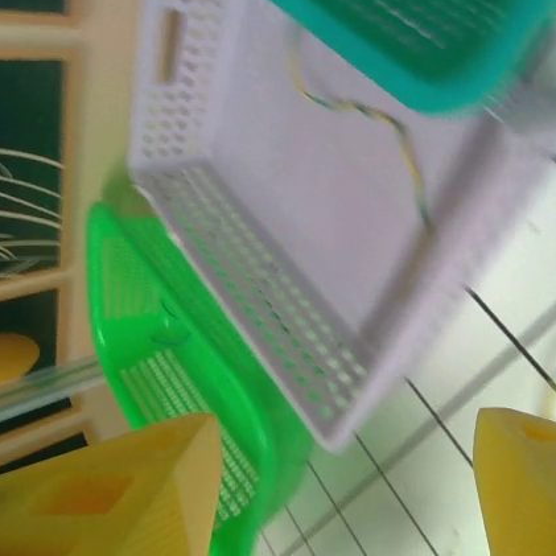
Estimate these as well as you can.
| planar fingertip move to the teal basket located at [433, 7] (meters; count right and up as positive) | [0.045, 0.063] |
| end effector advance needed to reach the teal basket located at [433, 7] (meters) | 0.208 |
